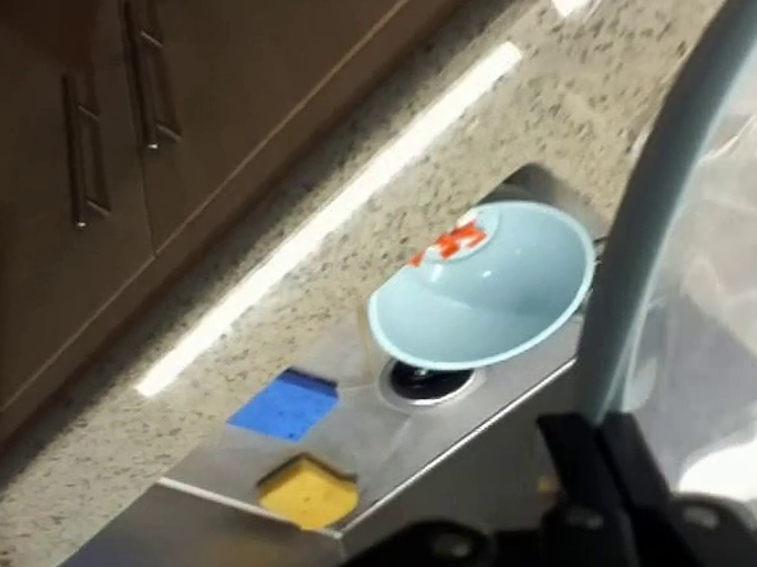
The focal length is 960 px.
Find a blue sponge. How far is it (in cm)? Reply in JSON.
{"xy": [287, 404], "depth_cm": 90.4}
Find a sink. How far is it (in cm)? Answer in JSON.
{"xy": [218, 559], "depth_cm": 95.8}
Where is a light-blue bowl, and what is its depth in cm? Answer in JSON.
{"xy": [495, 292], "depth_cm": 82.8}
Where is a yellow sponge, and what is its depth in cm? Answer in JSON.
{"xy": [307, 494], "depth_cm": 102.1}
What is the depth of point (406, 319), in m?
0.81
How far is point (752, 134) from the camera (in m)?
0.18
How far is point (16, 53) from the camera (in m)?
1.06
